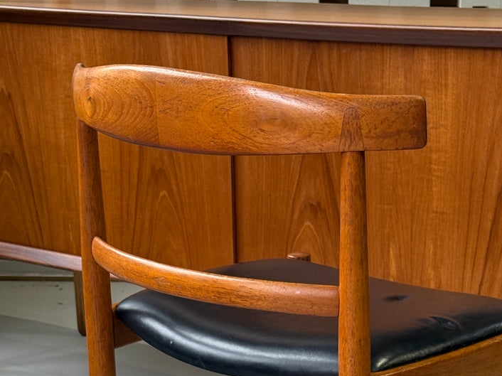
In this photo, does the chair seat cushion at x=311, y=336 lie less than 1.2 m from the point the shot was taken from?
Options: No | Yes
No
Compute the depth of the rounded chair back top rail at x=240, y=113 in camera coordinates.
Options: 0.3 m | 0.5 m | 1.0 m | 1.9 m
1.9 m
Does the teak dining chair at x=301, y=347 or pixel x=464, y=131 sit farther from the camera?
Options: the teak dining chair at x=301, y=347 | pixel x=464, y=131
pixel x=464, y=131
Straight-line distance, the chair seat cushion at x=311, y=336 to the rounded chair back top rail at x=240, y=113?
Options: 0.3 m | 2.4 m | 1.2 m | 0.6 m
0.3 m
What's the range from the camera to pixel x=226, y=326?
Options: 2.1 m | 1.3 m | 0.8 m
2.1 m
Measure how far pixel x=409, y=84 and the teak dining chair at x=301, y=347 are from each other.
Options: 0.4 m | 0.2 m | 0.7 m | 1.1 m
0.7 m
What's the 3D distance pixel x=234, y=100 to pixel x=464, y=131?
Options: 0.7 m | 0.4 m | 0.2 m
0.7 m
